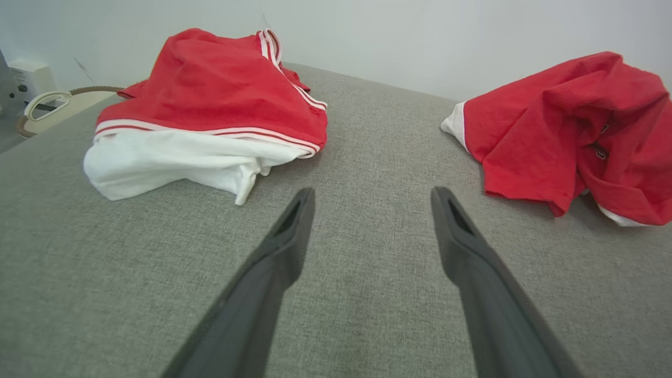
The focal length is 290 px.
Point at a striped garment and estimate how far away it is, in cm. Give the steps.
Location: (219, 98)
Edge pixels: (104, 196), (282, 67)
Size in the image = √((282 − 104)² + (196 − 67)²) = 220 px
Actual size ≈ 16.2 cm
Distance from the camera = focal length × actual size ÷ size in the image = 290 × 16.2 ÷ 220 = 21.4 cm
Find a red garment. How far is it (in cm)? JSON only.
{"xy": [585, 128], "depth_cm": 23.4}
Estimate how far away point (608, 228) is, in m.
0.245
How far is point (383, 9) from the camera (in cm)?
55.5
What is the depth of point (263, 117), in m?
0.222
